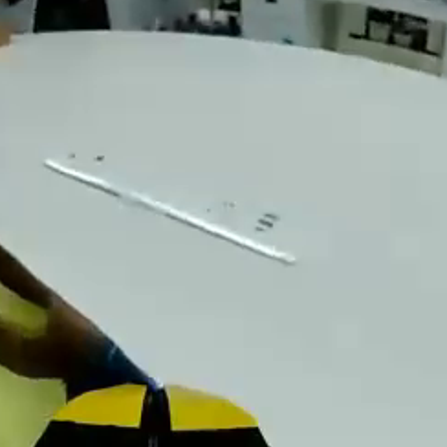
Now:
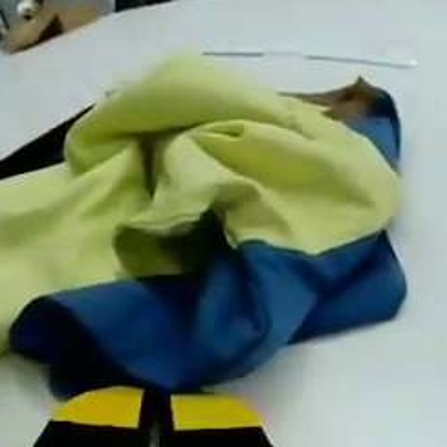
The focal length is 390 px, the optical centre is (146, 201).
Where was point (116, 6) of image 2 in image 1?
[34, 26]
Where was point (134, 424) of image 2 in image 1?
on the gripper
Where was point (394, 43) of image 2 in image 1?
[296, 189]
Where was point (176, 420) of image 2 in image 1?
on the gripper
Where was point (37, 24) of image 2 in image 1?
out of view
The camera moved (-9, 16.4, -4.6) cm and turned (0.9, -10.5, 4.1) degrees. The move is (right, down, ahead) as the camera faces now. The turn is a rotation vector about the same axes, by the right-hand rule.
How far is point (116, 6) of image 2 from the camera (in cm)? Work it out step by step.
Same point in image 1: (34, 26)
Lens distortion: too large to triangulate
Estimated depth: about 147.7 cm
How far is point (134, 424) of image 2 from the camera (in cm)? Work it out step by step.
Same point in image 1: it moves with the camera, so can't triangulate
Estimated depth: about 8.1 cm
